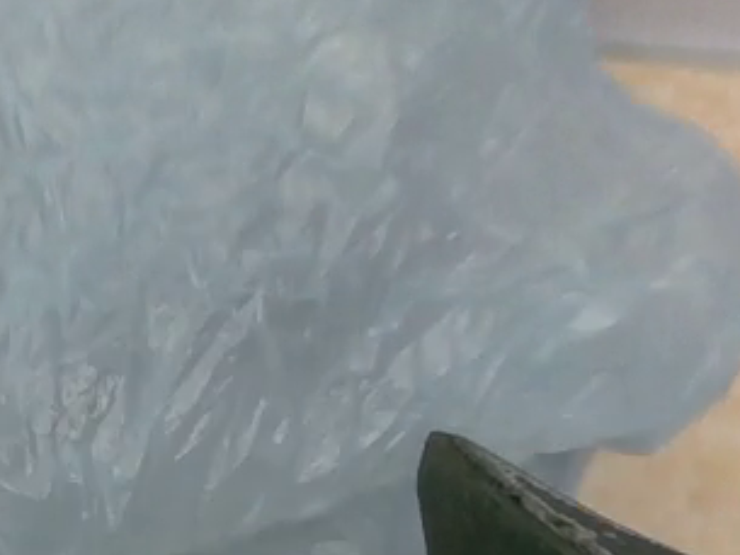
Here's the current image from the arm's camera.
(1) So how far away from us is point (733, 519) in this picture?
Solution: 59.3 centimeters.
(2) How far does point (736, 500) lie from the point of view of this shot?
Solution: 60.1 centimeters.
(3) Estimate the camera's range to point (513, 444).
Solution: 18.0 centimeters.
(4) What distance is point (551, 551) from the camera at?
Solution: 10.7 centimeters.
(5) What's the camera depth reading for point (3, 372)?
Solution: 16.3 centimeters.
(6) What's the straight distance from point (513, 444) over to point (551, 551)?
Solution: 7.4 centimeters.
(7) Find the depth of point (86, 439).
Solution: 16.2 centimeters.
